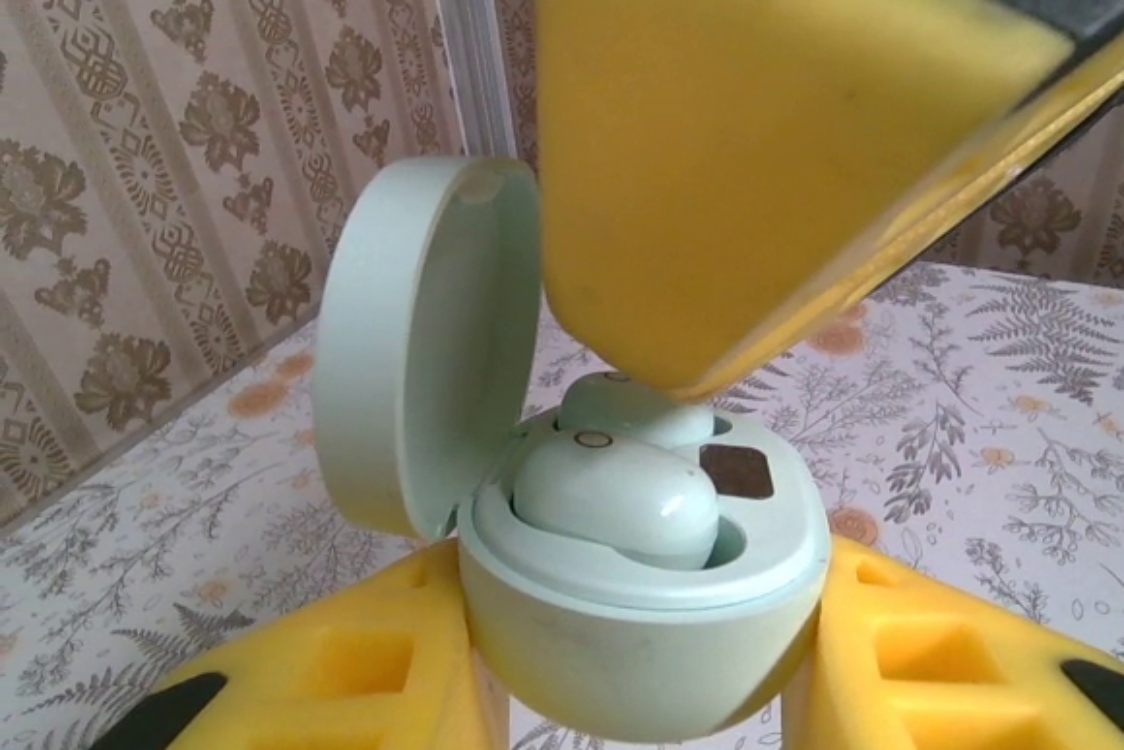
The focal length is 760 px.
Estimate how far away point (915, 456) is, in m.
0.44
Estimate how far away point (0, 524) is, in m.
0.46
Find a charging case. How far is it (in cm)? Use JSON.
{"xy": [626, 650], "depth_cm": 7.1}
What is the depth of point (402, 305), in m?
0.08
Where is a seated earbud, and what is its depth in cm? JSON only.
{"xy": [592, 485], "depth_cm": 7.7}
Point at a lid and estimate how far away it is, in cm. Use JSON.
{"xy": [429, 316], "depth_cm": 9.9}
